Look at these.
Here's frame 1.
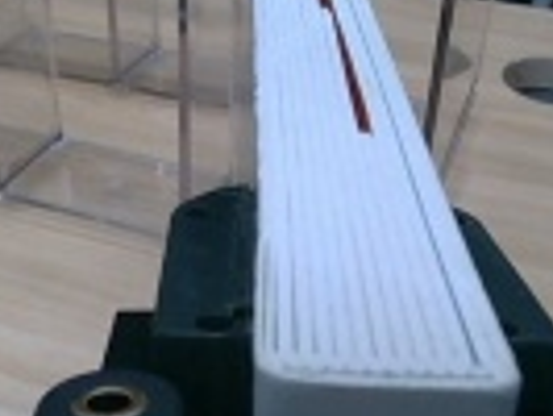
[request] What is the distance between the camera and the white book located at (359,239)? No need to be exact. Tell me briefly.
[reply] Its depth is about 83 mm.
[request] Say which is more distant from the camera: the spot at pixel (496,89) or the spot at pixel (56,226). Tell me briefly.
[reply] The spot at pixel (496,89), by depth.
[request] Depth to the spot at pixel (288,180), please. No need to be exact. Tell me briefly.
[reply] Around 91 mm.
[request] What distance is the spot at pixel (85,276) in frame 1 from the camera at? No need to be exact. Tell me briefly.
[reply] I'd say 317 mm.
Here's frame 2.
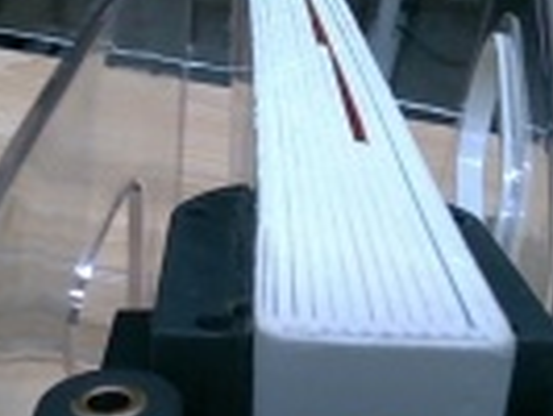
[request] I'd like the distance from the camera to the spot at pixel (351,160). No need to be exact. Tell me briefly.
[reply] Maybe 96 mm.
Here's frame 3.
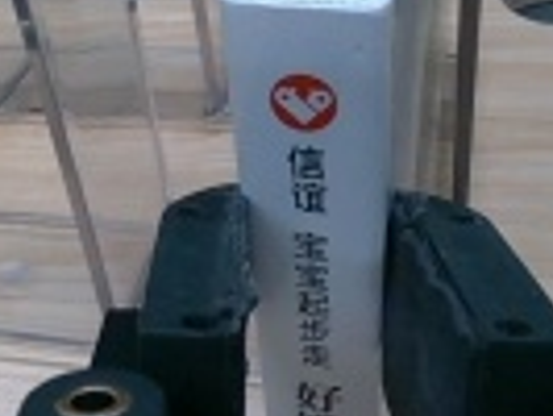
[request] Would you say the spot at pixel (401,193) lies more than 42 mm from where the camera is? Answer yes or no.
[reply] Yes.
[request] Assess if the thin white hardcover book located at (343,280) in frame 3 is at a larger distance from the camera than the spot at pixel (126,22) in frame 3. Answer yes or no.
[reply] No.
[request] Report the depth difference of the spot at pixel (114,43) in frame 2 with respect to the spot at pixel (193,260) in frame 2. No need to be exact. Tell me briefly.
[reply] It's 90 mm deeper.
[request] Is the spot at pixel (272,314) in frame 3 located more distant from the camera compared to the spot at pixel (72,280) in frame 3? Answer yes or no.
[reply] No.
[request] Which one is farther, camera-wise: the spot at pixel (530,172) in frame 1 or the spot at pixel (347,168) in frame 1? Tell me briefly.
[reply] The spot at pixel (530,172) in frame 1 sits farther back.
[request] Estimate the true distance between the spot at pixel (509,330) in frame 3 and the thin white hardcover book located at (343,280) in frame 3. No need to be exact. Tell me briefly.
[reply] Straight line: 26 mm.
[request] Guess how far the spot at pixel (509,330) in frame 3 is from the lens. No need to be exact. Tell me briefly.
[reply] That's 77 mm.
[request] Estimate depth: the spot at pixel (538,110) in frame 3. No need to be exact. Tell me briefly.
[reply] The depth is 285 mm.
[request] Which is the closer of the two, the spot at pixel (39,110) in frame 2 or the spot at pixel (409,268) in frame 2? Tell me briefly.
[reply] That's the spot at pixel (409,268) in frame 2.
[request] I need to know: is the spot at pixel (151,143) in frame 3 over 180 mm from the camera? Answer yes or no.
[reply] Yes.
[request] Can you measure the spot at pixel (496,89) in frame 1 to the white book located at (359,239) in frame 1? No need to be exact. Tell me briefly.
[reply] I get 370 mm.
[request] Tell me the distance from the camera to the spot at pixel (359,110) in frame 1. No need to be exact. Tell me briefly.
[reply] It's 111 mm away.
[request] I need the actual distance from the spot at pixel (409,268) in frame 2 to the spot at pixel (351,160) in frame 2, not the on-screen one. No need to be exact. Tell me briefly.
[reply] 21 mm
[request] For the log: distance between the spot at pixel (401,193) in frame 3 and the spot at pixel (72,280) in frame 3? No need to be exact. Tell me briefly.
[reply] 163 mm
